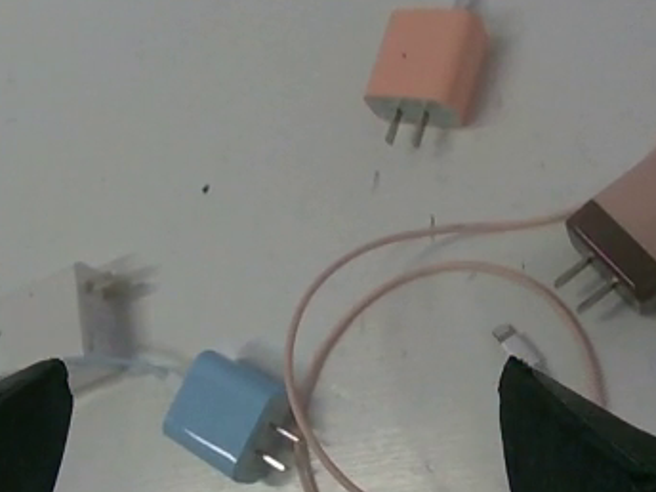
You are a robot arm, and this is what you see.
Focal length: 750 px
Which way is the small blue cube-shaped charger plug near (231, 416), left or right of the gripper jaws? Should be left.
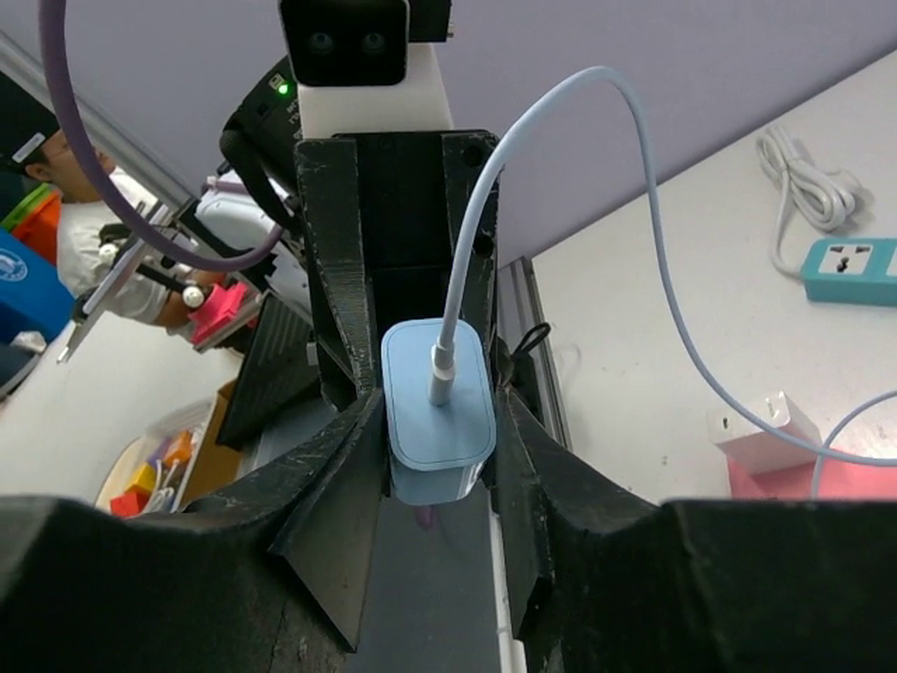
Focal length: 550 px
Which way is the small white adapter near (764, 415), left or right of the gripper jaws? Should be right.
